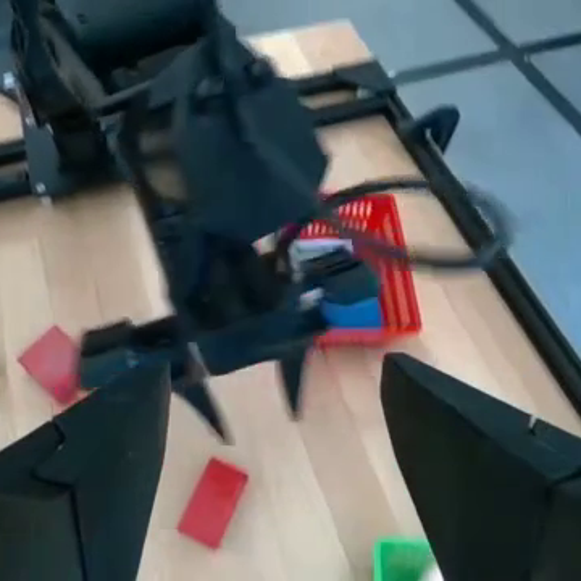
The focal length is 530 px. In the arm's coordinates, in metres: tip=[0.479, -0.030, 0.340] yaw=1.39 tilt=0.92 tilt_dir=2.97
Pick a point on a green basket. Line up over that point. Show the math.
Green basket: pixel (402, 555)
Going straight down, the gripper lands at: (256, 549)
Error right in the picture: about 0.102 m
Error up in the picture: about -0.008 m
Picture right, in the arm's axes = (cos(yaw), sin(yaw)) = (cos(1.39), sin(1.39)) = (0.180, 0.984)
Picture up, in the arm's axes = (-sin(yaw), cos(yaw)) = (-0.984, 0.180)
Move = error right * picture right + error up * picture up = 0.102 * (0.180, 0.984) + (-0.008) * (-0.984, 0.180) = (0.026, 0.099) m
Target = tip + move = (0.479, -0.030) + (0.026, 0.099) = (0.505, 0.069) m
Distance to move = sqrt(0.026^2 + 0.099^2) = 0.102 m
Lined up before moving (within 0.02 m)? 0.102 >= 0.02, so no
